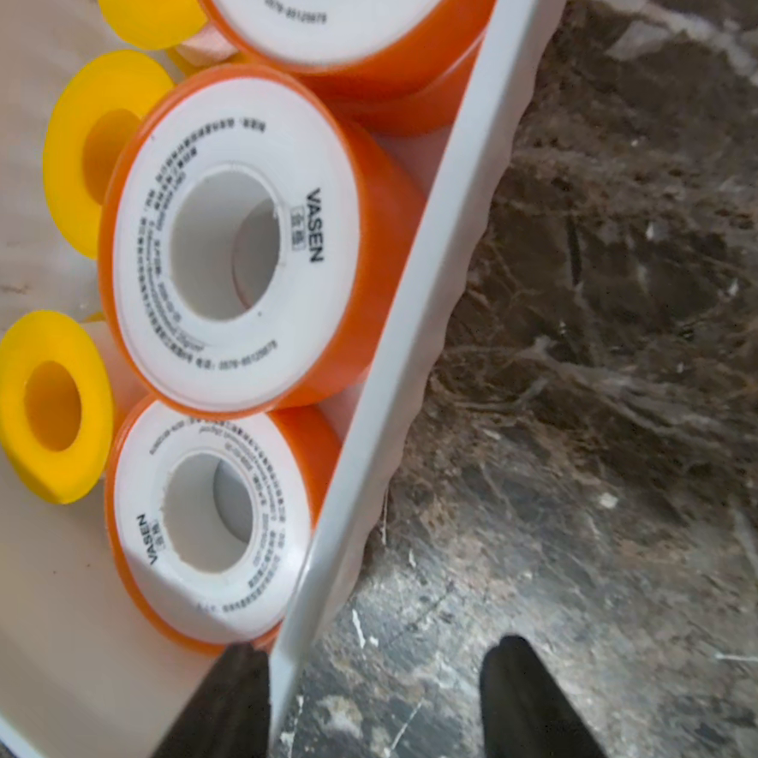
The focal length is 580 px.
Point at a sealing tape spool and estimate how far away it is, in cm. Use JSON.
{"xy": [208, 210], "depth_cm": 13.4}
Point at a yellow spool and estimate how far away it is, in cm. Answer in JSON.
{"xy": [122, 81], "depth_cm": 16.8}
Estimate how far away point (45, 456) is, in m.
0.186
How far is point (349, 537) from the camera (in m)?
0.103
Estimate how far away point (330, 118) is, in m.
0.114
